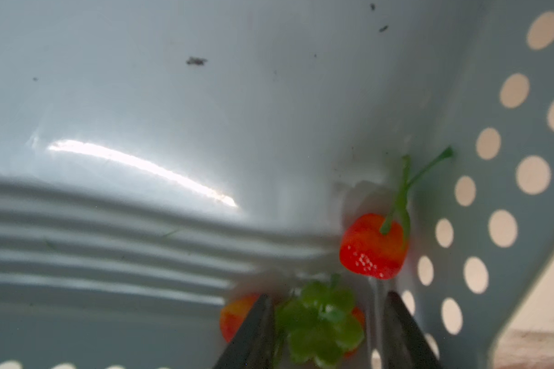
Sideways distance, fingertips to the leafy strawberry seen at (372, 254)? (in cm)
Right 1.7 cm

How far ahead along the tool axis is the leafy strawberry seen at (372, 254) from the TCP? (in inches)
Around 0.5 in

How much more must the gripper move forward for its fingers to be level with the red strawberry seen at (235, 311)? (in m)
Around 0.015 m

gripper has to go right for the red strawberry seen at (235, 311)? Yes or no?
No

